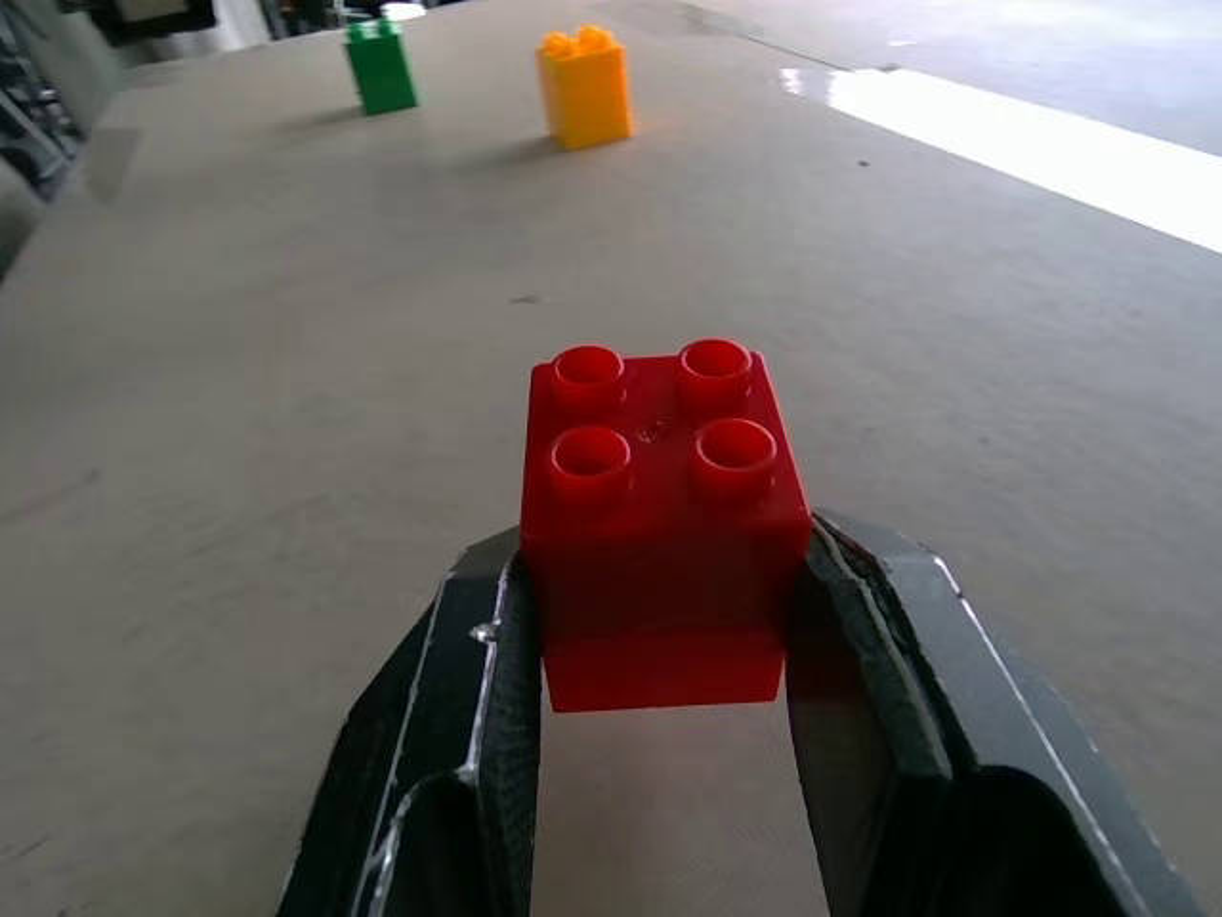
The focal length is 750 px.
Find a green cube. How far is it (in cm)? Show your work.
Pixel: (375, 46)
Edge pixels: (354, 73), (406, 59)
Apparent span = sqrt((406 - 354)^2 + (73 - 59)^2) = 54 px
Physical span: about 2.9 cm
Depth = focal length * physical span / apparent span = 750 * 2.9 / 54 = 40.3 cm
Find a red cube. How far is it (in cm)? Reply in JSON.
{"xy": [663, 505], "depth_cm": 8.0}
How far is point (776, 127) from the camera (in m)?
0.307
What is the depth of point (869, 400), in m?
0.166
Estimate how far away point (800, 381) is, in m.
0.174
